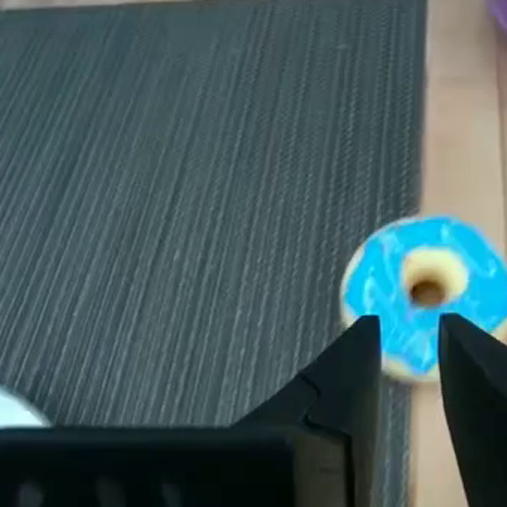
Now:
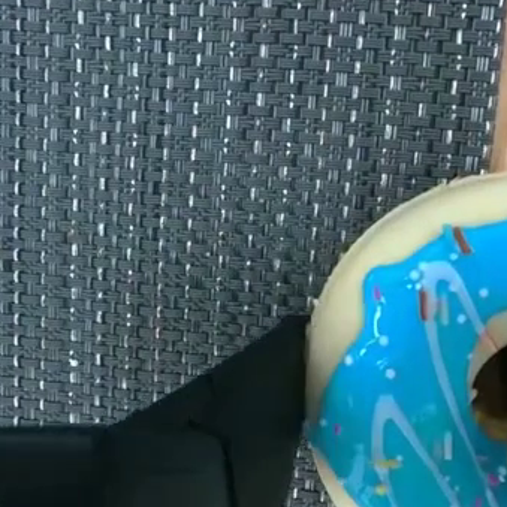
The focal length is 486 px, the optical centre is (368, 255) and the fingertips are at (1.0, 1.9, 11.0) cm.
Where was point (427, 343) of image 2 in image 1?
[383, 259]
